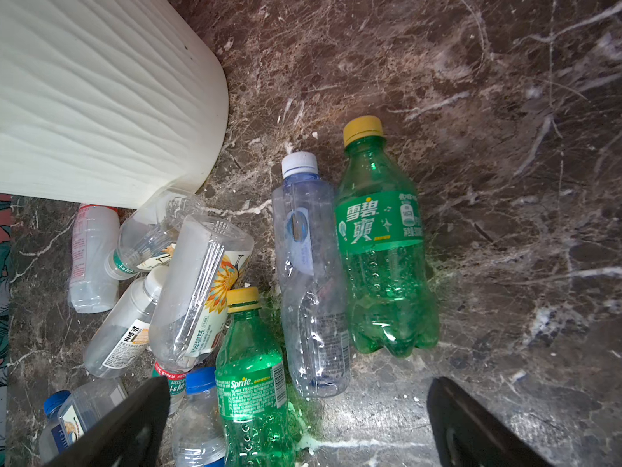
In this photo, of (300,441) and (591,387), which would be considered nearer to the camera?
(591,387)

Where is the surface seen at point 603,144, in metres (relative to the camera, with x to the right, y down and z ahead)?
(0.190, -0.054, 0.184)

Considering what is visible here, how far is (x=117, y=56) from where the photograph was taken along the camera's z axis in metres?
0.19

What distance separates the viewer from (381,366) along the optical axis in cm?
22.3

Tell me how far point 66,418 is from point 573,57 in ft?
1.91

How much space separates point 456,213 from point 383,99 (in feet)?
0.38

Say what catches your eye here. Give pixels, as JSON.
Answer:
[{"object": "clear pale-capped bottle", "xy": [310, 282]}]

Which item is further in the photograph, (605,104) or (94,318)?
(94,318)

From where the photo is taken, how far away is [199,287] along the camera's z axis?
9.04 inches

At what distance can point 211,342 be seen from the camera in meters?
0.26

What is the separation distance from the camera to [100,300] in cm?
31.9

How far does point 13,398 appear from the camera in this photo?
0.47 m

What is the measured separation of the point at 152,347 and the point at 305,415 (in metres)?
0.16

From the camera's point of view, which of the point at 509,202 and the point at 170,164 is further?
the point at 170,164

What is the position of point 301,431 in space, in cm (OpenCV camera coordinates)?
(-1.0, 17.5, 24.4)

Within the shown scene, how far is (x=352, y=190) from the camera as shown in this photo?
192 mm

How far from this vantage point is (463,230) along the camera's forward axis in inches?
8.25

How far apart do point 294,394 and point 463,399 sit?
0.20 m
